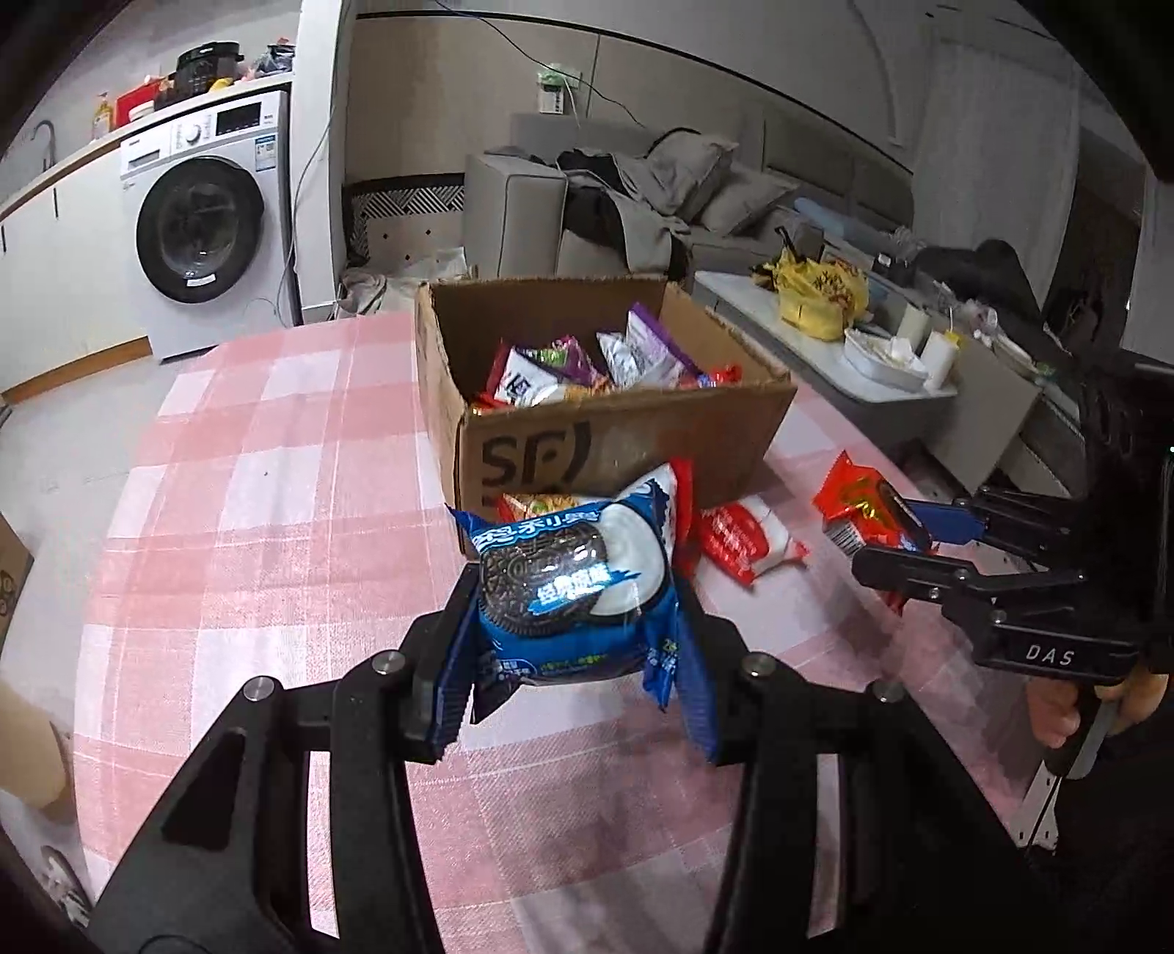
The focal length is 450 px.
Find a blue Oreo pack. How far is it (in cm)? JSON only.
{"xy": [577, 601], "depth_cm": 9.8}
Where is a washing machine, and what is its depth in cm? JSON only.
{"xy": [230, 256], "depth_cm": 121.5}
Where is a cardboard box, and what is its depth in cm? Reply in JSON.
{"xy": [593, 445], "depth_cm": 27.9}
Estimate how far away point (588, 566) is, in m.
0.10
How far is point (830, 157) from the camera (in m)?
2.78
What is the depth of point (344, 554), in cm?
30.1
